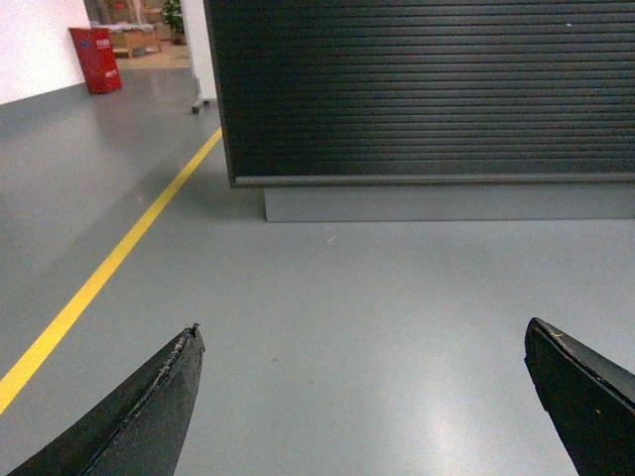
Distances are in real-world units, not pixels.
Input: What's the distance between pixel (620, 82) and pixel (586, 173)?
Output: Measured point to point, pixel (620, 82) and pixel (586, 173) are 10.0 in apart.
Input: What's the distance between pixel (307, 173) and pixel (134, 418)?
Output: Measured point to point, pixel (307, 173) and pixel (134, 418) are 45.6 in apart.
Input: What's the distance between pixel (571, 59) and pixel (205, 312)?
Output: Measured point to point, pixel (571, 59) and pixel (205, 312) are 44.9 in apart.
